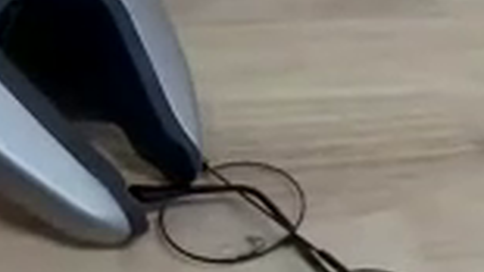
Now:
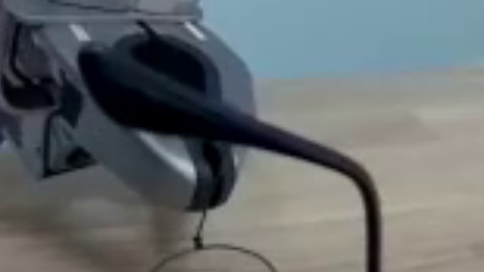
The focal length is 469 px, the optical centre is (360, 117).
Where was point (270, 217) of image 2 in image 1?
[263, 89]
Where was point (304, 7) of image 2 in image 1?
out of view
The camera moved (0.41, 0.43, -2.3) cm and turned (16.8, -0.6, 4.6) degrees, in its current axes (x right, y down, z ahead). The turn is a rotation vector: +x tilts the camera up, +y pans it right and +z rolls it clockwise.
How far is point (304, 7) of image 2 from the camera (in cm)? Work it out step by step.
Same point in image 1: out of view, so can't triangulate
Estimated depth ≈ 96.0 cm
